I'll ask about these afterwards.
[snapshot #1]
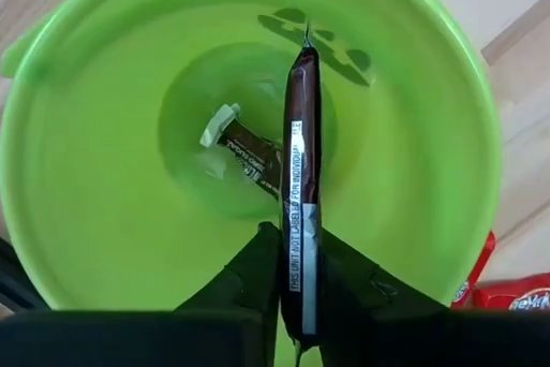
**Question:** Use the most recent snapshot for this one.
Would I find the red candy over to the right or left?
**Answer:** right

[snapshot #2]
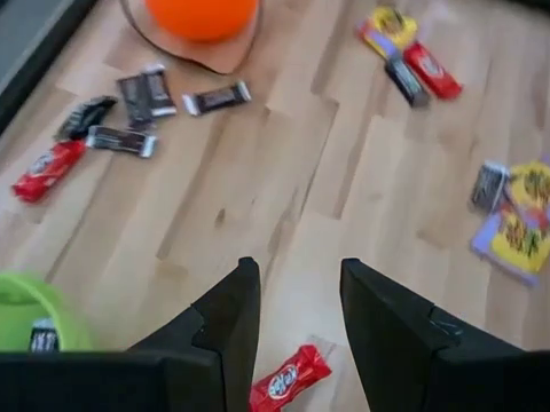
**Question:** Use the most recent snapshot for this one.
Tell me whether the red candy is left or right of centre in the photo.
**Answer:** left

